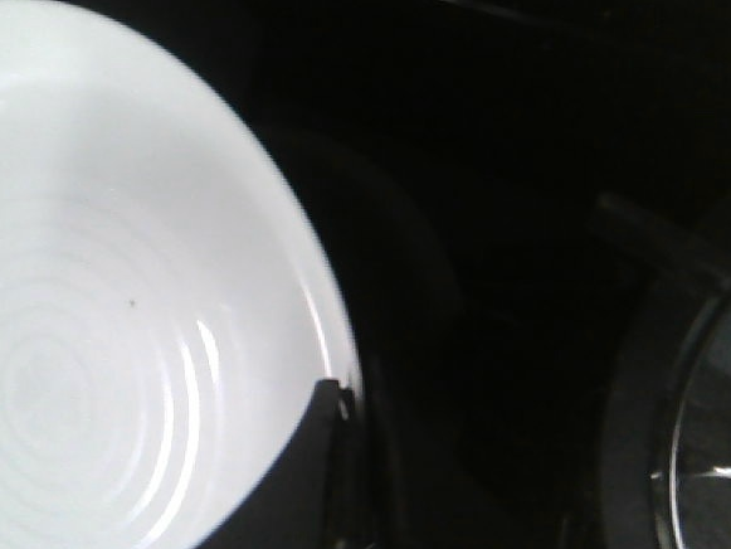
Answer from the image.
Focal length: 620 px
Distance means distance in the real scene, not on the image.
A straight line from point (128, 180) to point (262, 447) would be 7 centimeters long.
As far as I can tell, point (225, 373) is 14 centimeters from the camera.
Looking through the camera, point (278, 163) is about 17 centimeters away.
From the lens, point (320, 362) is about 12 centimeters away.
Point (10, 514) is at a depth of 16 centimeters.
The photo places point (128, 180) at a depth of 14 centimeters.
